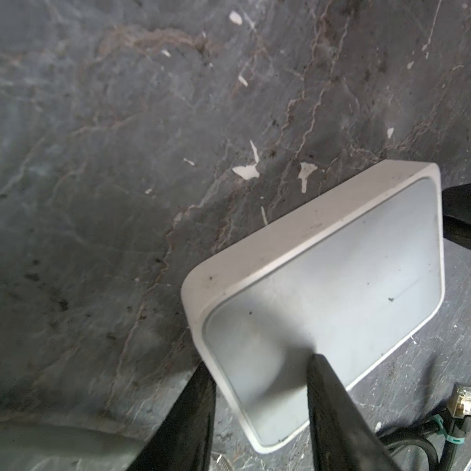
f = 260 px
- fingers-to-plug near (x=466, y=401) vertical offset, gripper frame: 8.7cm down.
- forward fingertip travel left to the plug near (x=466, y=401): 4.2cm.
